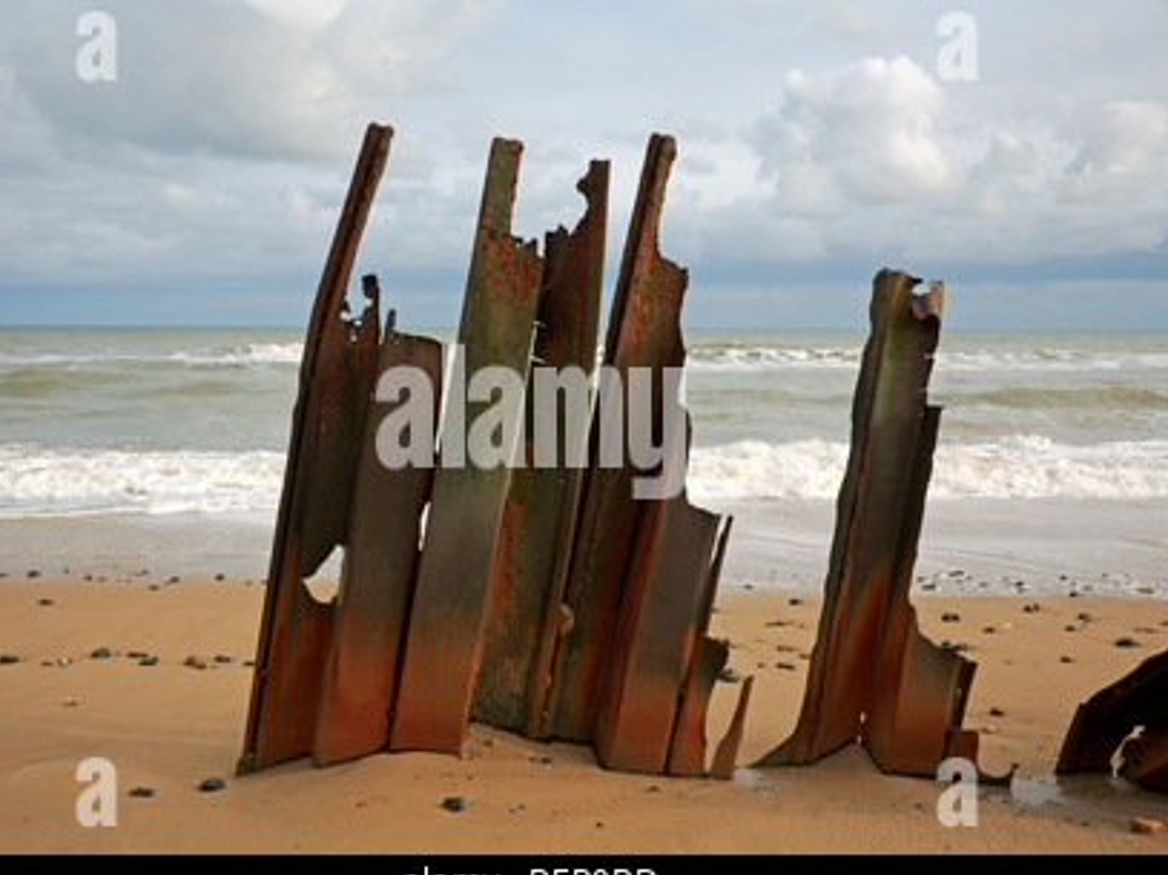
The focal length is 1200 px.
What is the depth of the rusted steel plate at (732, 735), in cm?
417.2
